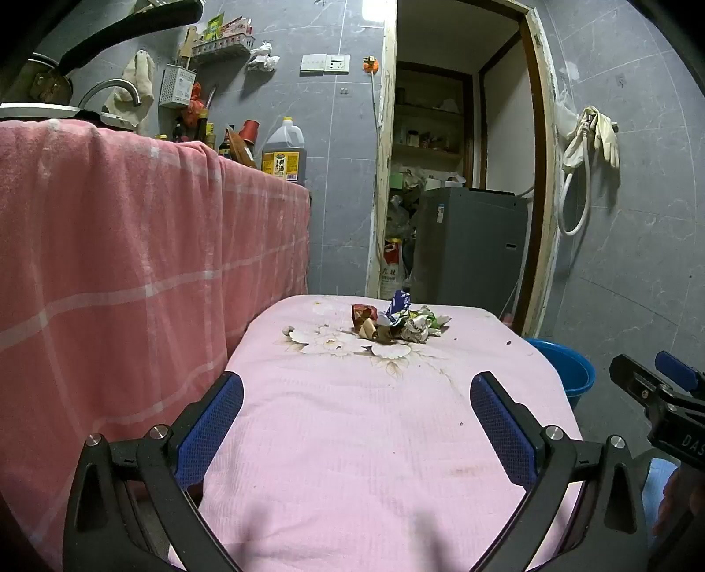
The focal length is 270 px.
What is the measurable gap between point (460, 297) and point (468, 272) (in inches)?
5.42

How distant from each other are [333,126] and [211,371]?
2.696ft

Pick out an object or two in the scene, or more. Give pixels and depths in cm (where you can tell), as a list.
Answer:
- pink cloth-covered table (353,462): 18.6 cm
- large oil jug (284,152): 72.1 cm
- pink checked cloth (110,264)

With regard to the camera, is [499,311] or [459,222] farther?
[499,311]

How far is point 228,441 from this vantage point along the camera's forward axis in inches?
7.46

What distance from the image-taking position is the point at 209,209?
0.790ft

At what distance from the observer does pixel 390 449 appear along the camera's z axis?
198 millimetres

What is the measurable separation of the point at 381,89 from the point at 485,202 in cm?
76.2

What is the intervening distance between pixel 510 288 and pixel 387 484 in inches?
56.43

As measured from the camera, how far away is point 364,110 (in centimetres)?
75.1

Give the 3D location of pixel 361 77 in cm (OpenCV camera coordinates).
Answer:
(2.8, -75.7, 70.7)

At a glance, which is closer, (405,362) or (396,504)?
(396,504)

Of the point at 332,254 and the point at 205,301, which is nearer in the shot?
the point at 205,301

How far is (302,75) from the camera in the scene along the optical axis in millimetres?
701

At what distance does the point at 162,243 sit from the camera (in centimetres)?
18.1

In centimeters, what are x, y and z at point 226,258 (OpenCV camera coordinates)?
(-16.8, -5.0, 32.8)

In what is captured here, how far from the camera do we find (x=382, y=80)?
2.340 ft

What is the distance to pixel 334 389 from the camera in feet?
0.885
